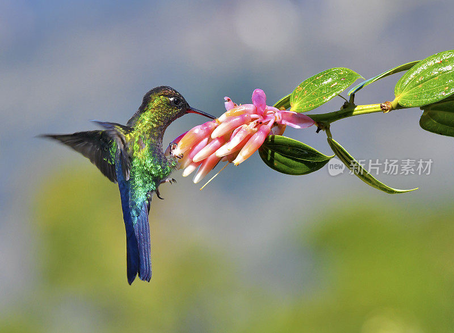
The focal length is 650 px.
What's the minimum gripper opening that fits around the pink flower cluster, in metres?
0.028 m

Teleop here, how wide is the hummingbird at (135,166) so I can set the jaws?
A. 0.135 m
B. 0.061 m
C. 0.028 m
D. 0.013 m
B.

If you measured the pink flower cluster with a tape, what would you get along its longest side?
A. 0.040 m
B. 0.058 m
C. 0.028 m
B.

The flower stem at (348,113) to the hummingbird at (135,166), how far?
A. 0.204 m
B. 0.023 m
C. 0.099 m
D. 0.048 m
C.

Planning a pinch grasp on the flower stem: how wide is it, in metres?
0.004 m

